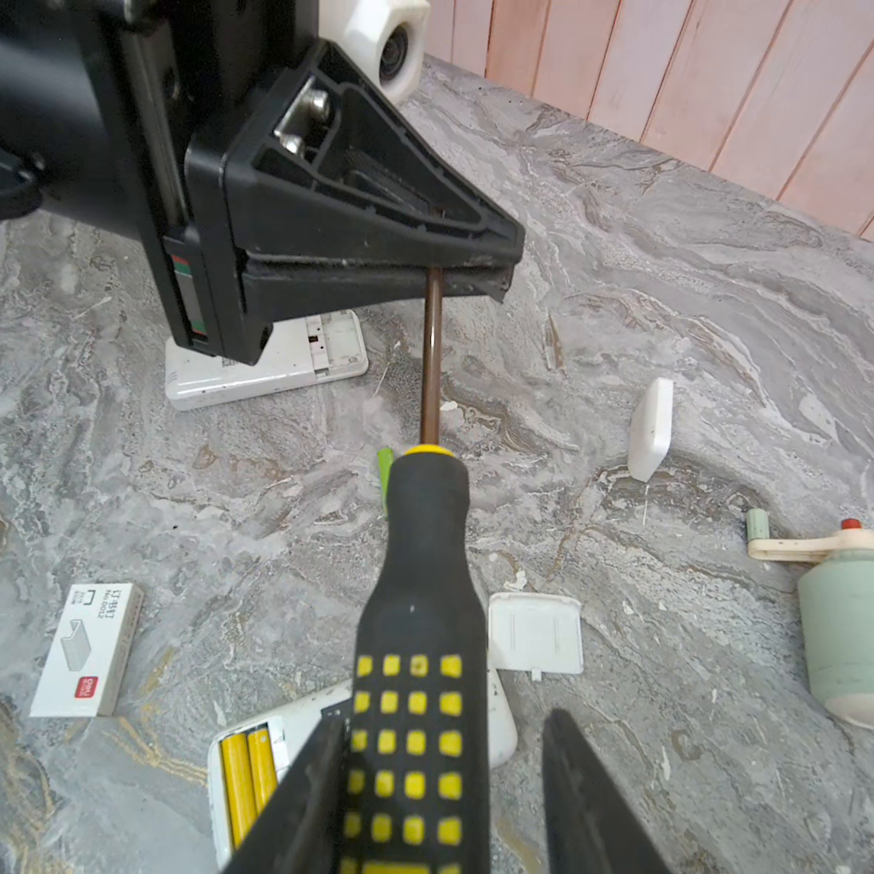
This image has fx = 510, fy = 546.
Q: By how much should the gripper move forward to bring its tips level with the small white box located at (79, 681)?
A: In the gripper's forward direction, the gap from the tips to the small white box located at (79, 681) measures 0.105 meters.
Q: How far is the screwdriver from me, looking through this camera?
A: From the viewpoint of this photo, the screwdriver is 0.081 meters away.
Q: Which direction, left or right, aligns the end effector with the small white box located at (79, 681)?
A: Relative to the gripper, the small white box located at (79, 681) is on the left.
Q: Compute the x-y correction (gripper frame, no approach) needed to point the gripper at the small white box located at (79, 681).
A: To center the small white box located at (79, 681) on the tool axis, the gripper moves 0.164 meters left and 0.108 meters down.
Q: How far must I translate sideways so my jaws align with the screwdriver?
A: In the left-right direction, the screwdriver is displaced from the claw by 0.003 meters left.
